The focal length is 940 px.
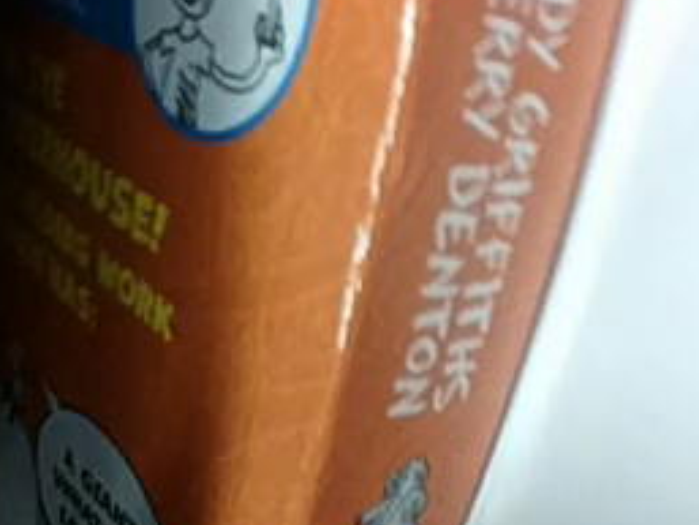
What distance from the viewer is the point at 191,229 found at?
0.231ft

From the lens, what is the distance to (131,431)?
7.8 centimetres

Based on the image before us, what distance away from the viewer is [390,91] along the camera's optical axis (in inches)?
2.25

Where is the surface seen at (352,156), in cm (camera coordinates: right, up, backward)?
(0.0, 0.7, -6.0)

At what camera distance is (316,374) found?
0.208 feet

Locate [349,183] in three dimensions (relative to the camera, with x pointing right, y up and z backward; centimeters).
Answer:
(0.0, 0.5, -6.0)

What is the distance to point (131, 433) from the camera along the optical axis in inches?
3.08

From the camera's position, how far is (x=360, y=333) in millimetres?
62

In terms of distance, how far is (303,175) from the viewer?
0.063 m

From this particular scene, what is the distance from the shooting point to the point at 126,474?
0.079m

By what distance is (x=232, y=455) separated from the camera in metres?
0.069
